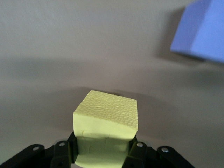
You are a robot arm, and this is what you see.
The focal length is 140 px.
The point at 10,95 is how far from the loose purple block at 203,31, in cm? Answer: 28.4 cm
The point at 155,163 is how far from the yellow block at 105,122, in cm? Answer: 5.0 cm
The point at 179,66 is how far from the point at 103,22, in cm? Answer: 12.8 cm
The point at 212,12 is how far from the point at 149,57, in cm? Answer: 8.7 cm
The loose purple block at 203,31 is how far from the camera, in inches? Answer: 5.2 in
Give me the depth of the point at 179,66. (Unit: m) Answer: 0.201 m
